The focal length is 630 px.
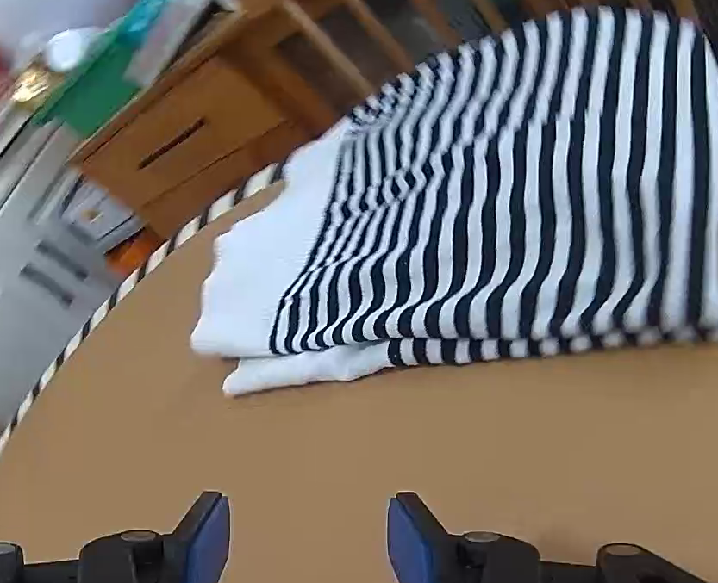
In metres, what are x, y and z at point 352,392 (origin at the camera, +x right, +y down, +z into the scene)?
(-0.002, 0.039, 0.250)

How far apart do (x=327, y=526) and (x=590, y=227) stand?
0.14 m

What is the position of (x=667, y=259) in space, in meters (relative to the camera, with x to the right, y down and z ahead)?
(0.094, -0.012, 0.182)

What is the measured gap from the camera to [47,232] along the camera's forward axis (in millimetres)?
1315

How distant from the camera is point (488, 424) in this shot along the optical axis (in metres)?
0.20

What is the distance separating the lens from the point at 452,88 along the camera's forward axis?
11.95 inches

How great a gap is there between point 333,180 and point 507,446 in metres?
0.20

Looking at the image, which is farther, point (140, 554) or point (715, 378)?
point (715, 378)

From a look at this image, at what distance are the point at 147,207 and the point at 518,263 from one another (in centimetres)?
103.3

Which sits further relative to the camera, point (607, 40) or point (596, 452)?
point (607, 40)

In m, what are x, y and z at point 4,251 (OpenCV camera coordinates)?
(-0.745, -0.104, 1.226)

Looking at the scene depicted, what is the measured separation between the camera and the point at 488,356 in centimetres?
21.5

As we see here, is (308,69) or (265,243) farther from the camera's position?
(308,69)

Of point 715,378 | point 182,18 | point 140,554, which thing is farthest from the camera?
point 182,18

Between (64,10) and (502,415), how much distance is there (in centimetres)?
97.7

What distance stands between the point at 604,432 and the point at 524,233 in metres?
0.08

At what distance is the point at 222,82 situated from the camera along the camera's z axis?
920mm

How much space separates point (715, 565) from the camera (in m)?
0.13

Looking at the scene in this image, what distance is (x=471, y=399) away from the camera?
21.1 centimetres

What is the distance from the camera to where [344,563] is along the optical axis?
20.0cm

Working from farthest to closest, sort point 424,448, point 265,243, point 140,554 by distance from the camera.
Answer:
point 265,243 > point 424,448 > point 140,554

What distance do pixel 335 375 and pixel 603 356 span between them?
0.11 m

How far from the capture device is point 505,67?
0.927 feet
